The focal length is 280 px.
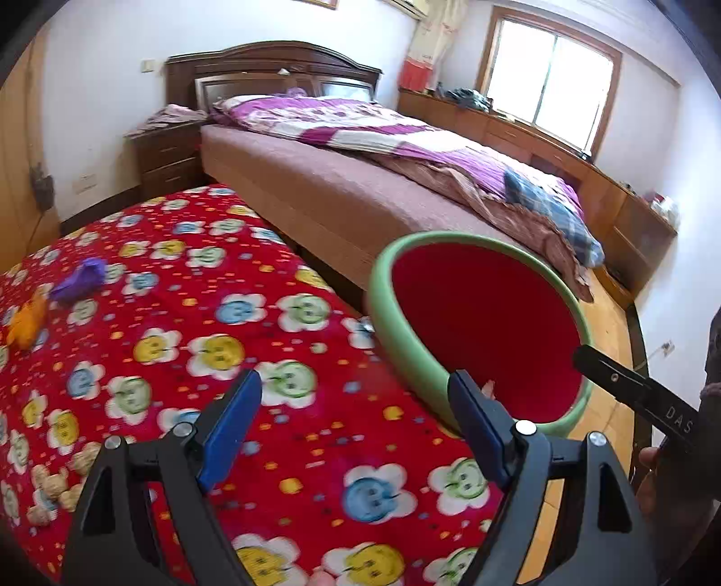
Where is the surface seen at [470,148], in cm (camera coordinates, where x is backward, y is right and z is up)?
(-139.6, 68.3, 90.6)

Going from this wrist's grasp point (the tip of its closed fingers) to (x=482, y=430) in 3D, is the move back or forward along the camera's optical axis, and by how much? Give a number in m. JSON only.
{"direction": "back", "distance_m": 0.056}

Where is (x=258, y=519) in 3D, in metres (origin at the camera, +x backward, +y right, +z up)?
(-0.100, -0.050, -0.111)

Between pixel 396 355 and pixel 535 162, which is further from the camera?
pixel 535 162

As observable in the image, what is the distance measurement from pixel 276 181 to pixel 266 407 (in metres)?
0.95

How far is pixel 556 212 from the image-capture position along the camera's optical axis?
53.9cm

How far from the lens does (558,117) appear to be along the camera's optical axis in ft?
6.30

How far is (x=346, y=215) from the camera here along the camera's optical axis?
0.77 m

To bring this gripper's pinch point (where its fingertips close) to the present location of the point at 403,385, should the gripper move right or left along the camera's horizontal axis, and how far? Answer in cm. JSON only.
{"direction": "right", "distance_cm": 2.9}

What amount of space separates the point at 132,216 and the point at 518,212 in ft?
2.55

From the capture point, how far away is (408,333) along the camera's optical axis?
169mm

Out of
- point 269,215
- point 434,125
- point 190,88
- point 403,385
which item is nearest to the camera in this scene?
point 403,385

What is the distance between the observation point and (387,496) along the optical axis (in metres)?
0.12

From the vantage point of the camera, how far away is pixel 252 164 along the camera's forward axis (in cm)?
97.4

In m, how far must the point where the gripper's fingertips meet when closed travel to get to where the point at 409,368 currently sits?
0.04

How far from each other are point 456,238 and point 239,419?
29.1cm

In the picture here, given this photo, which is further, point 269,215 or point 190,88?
point 190,88

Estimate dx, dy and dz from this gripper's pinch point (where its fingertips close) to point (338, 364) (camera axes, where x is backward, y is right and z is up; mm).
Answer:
(-45, -12, -8)

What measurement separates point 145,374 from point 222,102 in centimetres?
172.5

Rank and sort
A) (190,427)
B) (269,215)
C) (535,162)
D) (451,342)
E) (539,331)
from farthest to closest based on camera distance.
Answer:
(535,162)
(269,215)
(451,342)
(539,331)
(190,427)

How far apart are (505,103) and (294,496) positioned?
3630 mm

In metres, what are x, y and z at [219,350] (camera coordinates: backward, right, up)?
(-0.170, -0.094, -0.035)

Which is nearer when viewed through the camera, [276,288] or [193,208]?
[276,288]

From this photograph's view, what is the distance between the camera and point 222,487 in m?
0.11

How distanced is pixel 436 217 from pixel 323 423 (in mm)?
604

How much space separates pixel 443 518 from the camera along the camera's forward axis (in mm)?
110

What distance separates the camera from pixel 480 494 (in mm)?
120
